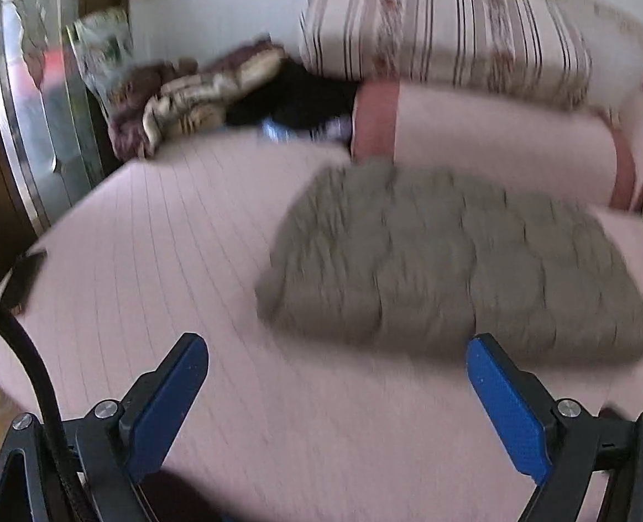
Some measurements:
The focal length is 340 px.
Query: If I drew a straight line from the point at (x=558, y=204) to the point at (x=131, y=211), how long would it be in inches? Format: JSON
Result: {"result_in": 30.3}
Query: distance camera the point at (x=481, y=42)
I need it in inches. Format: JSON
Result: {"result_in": 24.7}
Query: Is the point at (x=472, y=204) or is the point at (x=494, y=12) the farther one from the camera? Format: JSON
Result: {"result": "point at (x=494, y=12)"}
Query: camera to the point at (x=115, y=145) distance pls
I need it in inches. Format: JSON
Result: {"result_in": 28.7}
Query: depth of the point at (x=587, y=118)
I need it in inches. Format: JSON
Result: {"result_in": 26.7}
